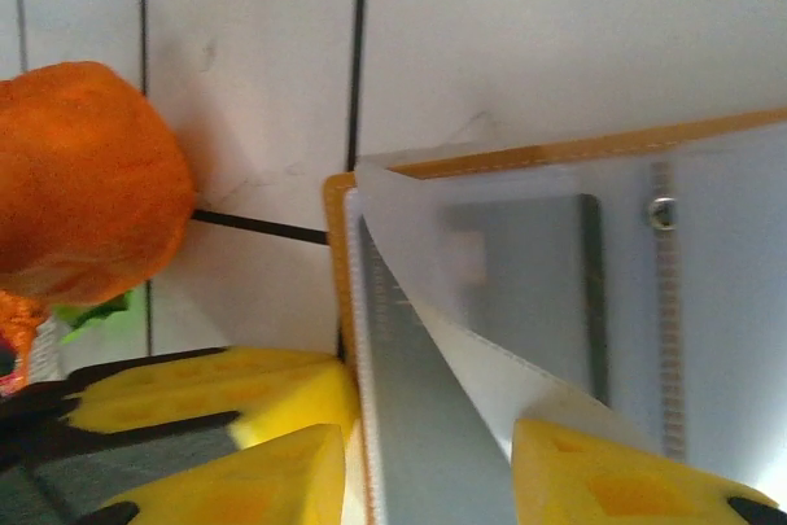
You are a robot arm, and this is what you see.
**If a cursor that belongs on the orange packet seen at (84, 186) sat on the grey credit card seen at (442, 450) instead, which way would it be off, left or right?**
right

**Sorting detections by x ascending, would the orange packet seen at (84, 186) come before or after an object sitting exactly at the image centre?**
before

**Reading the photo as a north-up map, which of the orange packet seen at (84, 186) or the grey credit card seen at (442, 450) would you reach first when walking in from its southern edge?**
the grey credit card

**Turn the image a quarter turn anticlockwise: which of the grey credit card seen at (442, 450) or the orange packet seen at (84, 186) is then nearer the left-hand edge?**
the orange packet

